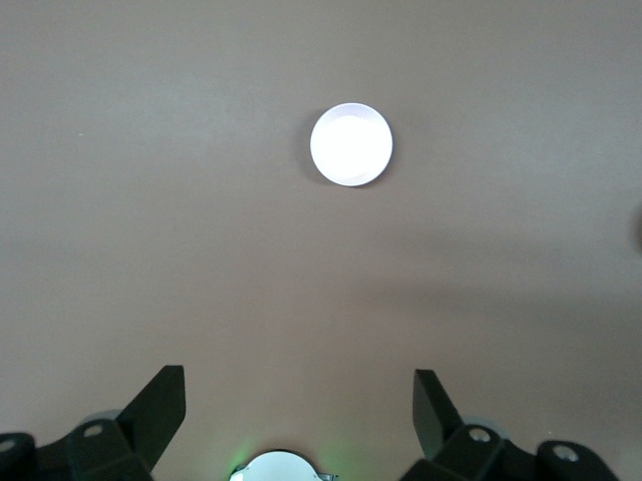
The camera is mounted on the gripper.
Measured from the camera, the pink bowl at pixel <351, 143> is 61.3 cm away.
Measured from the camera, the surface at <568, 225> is 63.3 cm away.
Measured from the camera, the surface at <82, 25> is 59.2 cm away.
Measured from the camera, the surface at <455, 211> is 63.3 cm away.
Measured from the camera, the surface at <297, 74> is 60.0 cm away.
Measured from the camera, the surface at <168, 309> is 67.1 cm away.
